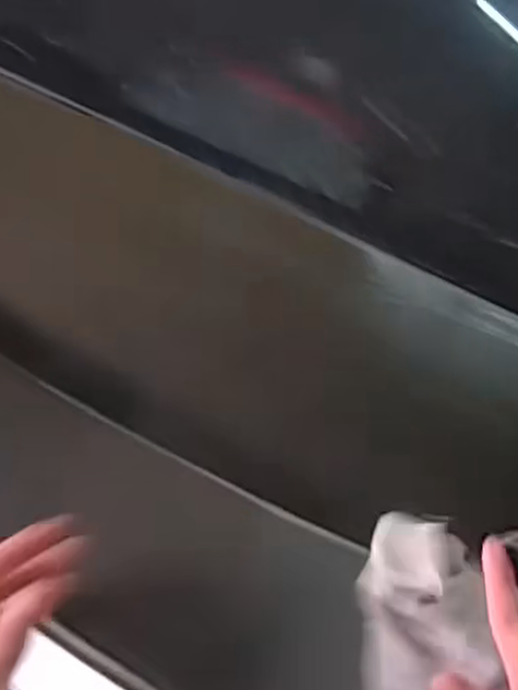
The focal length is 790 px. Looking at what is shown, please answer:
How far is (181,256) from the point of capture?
0.753 m

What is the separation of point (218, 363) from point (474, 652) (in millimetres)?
391

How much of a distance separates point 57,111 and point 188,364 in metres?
0.261

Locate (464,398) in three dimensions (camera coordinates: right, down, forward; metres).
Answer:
(0.197, 0.051, 0.765)

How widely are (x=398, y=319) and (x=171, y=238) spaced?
23.6 centimetres

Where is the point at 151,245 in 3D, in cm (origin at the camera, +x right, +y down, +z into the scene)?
(-10.1, -9.3, 74.0)

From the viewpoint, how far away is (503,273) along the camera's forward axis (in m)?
0.699

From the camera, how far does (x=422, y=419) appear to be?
0.777m

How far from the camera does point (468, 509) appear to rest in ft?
2.485

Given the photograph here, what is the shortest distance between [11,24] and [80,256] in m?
0.398

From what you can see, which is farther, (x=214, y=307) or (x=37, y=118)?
(x=214, y=307)

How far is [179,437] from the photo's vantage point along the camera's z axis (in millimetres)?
758

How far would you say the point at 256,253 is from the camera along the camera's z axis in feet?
2.530

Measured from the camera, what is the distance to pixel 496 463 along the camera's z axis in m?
0.752

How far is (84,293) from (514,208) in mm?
401

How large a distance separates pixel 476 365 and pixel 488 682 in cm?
37.6

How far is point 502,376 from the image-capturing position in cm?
75.1

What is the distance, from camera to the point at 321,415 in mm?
792

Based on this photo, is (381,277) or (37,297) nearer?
(37,297)

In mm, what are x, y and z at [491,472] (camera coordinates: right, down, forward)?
(218, 118, 753)
